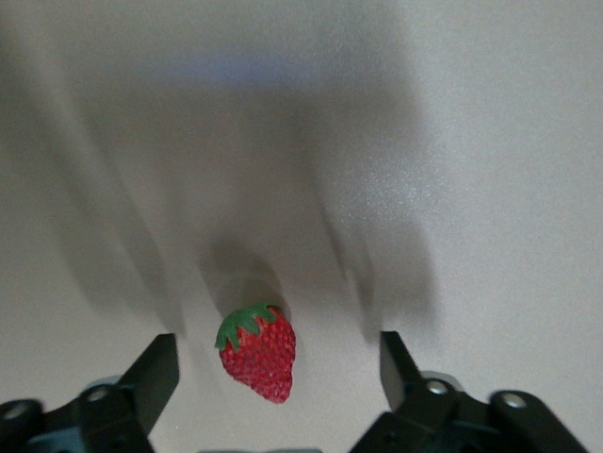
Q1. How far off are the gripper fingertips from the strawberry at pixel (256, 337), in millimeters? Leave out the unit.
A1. 31

